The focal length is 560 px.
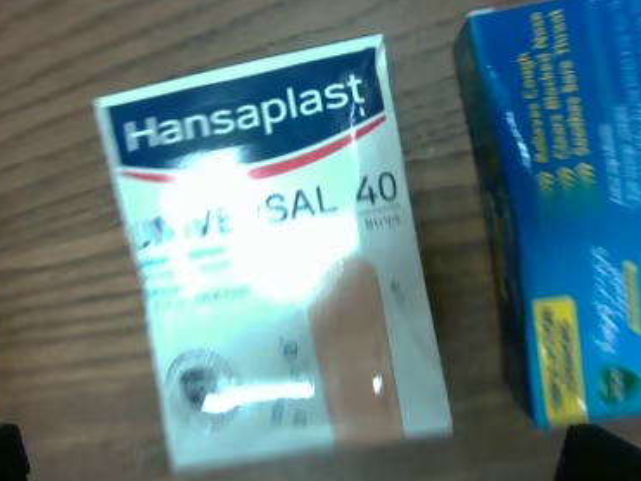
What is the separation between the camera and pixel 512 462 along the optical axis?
18.7 cm

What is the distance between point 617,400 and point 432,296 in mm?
58

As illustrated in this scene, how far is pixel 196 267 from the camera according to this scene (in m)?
0.15

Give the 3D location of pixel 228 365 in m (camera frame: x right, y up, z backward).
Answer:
(-0.025, -0.034, -0.151)

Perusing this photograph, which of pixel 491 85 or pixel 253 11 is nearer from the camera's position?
pixel 491 85

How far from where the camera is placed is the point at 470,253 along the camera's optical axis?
0.597 feet

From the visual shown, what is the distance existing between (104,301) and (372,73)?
0.389 ft

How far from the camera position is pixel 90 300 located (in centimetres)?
19.1

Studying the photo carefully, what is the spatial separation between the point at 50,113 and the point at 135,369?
0.306ft

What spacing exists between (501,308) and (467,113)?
6.1 centimetres

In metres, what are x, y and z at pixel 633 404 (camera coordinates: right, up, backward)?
(0.082, -0.043, -0.151)

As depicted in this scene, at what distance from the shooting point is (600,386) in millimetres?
151

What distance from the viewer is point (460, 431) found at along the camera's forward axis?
18.7cm

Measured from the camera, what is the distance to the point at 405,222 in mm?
146

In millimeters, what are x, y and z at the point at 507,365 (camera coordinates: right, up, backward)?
(60, -40, -184)

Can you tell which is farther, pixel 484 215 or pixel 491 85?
pixel 484 215

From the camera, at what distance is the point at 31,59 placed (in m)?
0.19

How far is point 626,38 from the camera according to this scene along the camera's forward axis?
145mm

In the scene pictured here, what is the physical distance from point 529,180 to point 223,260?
0.08 meters

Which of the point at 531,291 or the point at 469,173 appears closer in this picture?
the point at 531,291

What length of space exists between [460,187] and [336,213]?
0.05 m
